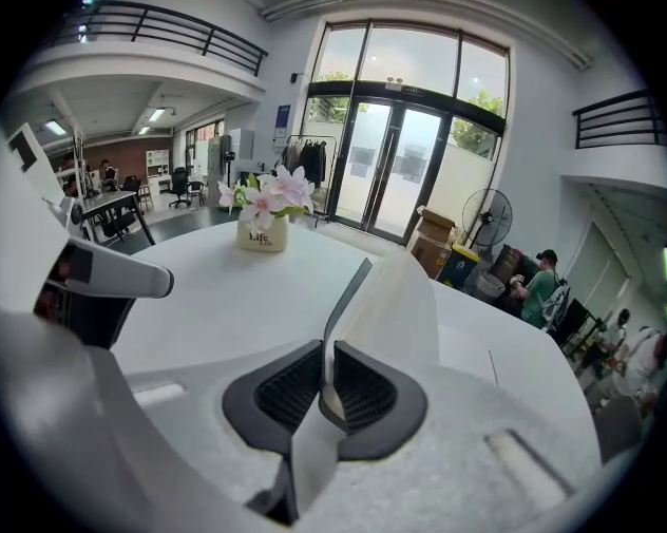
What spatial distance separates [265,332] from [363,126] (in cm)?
315.7

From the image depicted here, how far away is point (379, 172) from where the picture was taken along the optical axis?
2.368m

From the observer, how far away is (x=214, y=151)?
8.557ft

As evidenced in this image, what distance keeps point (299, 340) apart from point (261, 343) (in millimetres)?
48

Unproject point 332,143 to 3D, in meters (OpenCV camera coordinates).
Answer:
(0.001, -2.061, 2.261)

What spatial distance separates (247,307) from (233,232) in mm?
280

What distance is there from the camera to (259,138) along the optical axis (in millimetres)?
2548

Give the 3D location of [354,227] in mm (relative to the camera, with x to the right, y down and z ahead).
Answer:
(389, -736, 2944)

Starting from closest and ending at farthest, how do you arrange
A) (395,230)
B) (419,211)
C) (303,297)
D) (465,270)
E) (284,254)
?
(303,297) → (284,254) → (465,270) → (419,211) → (395,230)

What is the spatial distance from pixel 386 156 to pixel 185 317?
295.9 centimetres

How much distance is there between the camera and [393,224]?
8.725 feet

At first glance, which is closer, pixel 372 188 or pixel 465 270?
pixel 465 270

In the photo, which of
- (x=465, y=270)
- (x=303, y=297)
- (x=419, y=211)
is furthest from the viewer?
(x=419, y=211)

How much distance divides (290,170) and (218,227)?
2.509 metres

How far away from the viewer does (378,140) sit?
2153 mm

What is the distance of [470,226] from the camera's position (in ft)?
6.880

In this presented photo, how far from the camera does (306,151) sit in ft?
7.136

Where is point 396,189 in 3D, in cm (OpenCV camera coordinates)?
(104.7, -127.3, 239.7)

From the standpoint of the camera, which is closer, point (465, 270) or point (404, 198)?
point (465, 270)

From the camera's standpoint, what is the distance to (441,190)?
2.099m

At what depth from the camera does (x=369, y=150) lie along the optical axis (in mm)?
2271

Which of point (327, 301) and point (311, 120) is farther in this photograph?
point (311, 120)

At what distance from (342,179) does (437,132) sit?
5.825ft
